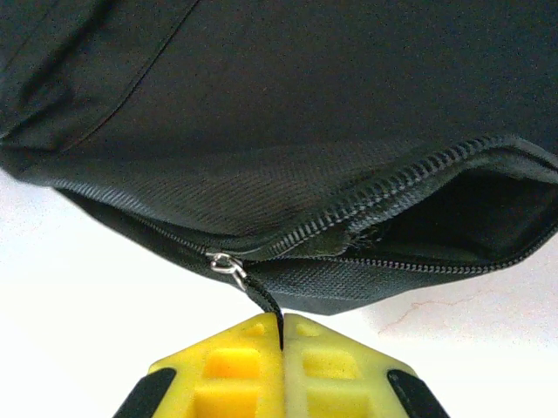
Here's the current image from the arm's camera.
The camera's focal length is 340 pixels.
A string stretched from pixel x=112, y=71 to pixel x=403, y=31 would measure 21.9 centimeters.
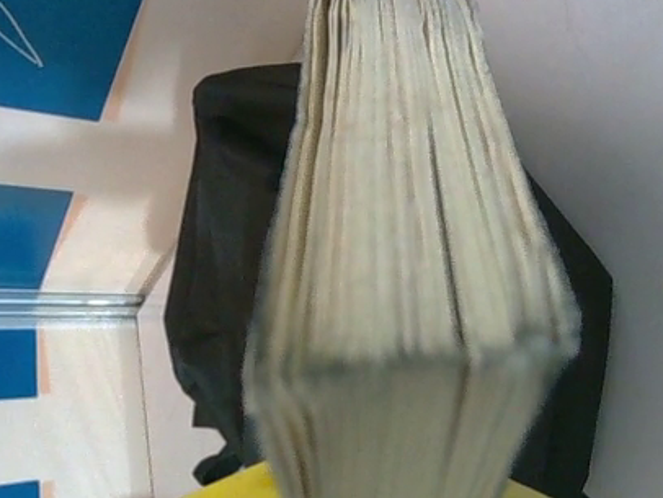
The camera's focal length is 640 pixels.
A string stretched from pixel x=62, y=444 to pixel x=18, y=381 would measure 10.4 centimeters.
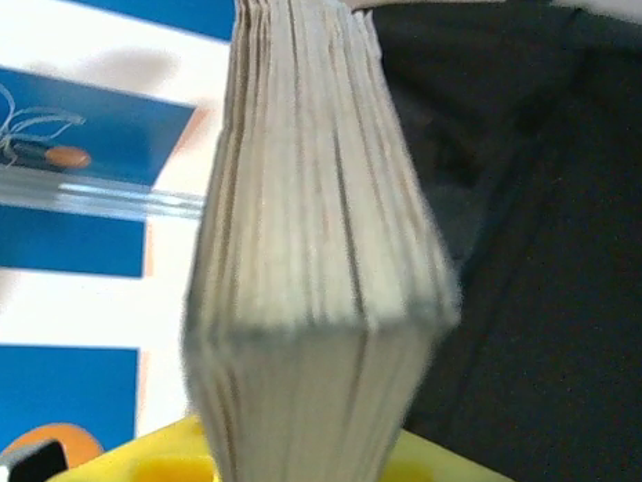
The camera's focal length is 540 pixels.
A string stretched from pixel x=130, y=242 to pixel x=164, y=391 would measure 23.9 centimeters.
